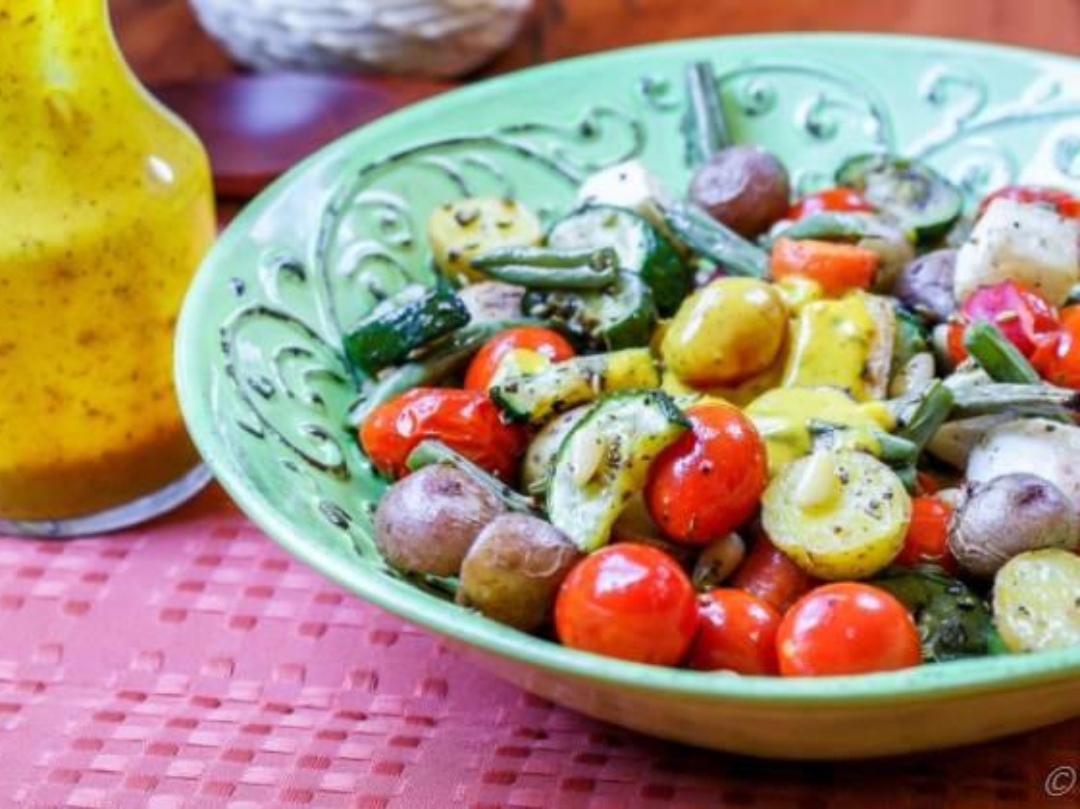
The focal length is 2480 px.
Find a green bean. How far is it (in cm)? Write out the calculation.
Position in the image: (430, 365)
Edge pixels: (347, 415), (536, 318)
Size in the image = √((536 - 347)² + (415 - 318)²) = 212 px
Physical size ≈ 4.3 cm
Depth = focal length × physical size / size in the image = 2480 × 4.3 / 212 = 50.3 cm
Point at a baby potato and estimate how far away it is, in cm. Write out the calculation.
Position in the image: (838, 515)
Edge pixels: (763, 503), (907, 524)
Size in the image = √((907 - 763)² + (524 - 503)²) = 146 px
Physical size ≈ 2.6 cm
Depth = focal length × physical size / size in the image = 2480 × 2.6 / 146 = 44.2 cm
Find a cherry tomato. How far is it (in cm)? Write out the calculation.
Position in the image: (445, 426)
Edge pixels: (362, 426), (526, 434)
Size in the image = √((526 - 362)² + (434 - 426)²) = 164 px
Physical size ≈ 3.1 cm
Depth = focal length × physical size / size in the image = 2480 × 3.1 / 164 = 46.9 cm
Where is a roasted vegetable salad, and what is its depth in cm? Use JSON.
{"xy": [822, 418], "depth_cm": 46.6}
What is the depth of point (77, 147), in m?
0.486
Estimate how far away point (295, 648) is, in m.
0.474
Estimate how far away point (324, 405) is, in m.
0.498
